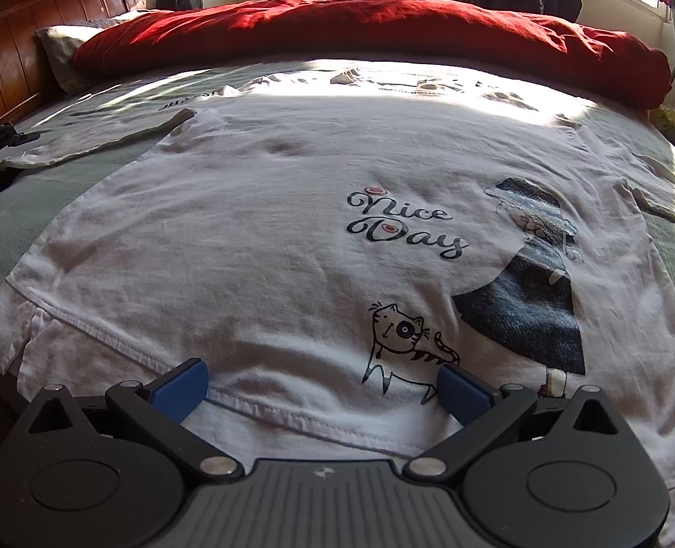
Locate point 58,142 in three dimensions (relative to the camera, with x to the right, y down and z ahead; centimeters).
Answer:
(-45.2, -22.0, 41.5)

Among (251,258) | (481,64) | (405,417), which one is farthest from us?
(481,64)

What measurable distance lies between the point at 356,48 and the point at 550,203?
62.3cm

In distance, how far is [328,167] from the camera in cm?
24.7

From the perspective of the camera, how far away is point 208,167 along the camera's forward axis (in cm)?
27.5

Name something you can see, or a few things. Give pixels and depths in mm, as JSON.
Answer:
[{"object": "white printed T-shirt", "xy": [289, 241], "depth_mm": 192}]

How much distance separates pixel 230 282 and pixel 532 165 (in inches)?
9.95

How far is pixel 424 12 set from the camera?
22.98 inches

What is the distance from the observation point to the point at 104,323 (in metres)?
0.16

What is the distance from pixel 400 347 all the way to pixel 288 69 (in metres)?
0.58

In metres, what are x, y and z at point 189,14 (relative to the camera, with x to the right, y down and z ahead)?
(-0.469, -0.856, 0.851)

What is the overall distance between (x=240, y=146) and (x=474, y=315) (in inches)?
9.56

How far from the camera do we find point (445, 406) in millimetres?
127

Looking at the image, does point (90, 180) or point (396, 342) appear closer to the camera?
point (396, 342)

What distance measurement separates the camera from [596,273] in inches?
6.89

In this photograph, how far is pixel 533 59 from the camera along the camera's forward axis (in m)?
0.56

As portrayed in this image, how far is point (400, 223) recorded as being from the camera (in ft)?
0.66

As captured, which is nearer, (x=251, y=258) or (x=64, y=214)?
(x=251, y=258)
